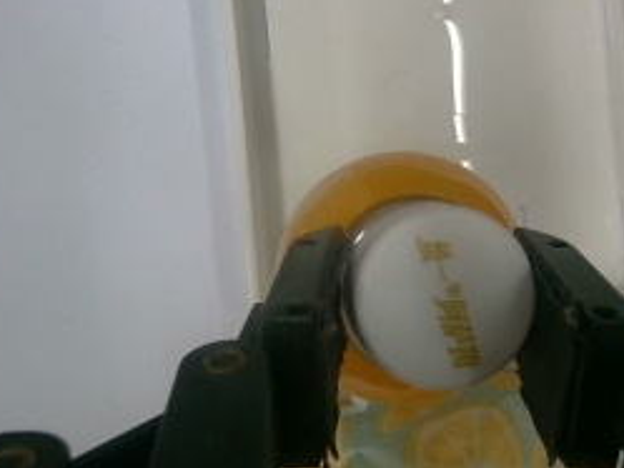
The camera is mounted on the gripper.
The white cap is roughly 1.2 inches across.
